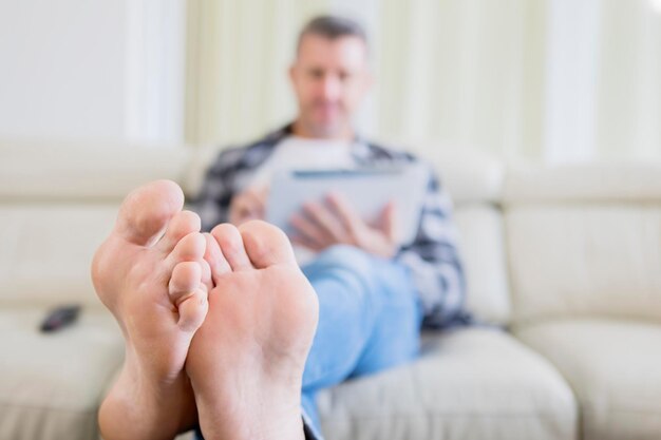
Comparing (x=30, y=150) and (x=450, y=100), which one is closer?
(x=30, y=150)

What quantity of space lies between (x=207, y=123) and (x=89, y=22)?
0.55 metres

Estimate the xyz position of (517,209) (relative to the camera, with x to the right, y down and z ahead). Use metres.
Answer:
(0.45, -0.03, 1.67)

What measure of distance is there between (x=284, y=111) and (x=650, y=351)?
70.7 inches

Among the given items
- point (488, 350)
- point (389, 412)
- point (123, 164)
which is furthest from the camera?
point (123, 164)

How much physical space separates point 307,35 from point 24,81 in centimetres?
120

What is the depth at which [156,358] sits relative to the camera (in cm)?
65

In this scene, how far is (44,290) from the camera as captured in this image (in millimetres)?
1519

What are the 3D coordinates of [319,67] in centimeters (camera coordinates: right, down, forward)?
(-2, -34, 156)

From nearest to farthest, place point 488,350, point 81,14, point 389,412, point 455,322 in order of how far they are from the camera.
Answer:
1. point 389,412
2. point 488,350
3. point 455,322
4. point 81,14

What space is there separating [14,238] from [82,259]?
17 cm

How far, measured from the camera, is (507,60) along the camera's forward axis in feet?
8.75

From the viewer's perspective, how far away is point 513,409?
3.13 ft

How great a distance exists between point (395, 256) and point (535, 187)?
1.75 feet

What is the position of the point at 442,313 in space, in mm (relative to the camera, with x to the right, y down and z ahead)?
(215, 180, 1334)

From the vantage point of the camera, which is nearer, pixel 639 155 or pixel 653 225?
pixel 653 225

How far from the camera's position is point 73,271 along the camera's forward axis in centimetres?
154

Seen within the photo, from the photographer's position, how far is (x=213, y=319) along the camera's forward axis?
68cm

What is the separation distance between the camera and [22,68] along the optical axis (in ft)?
7.52

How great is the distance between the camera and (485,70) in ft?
8.75

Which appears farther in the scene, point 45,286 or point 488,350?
point 45,286

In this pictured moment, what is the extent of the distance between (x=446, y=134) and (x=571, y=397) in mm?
1770

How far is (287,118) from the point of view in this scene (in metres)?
2.65
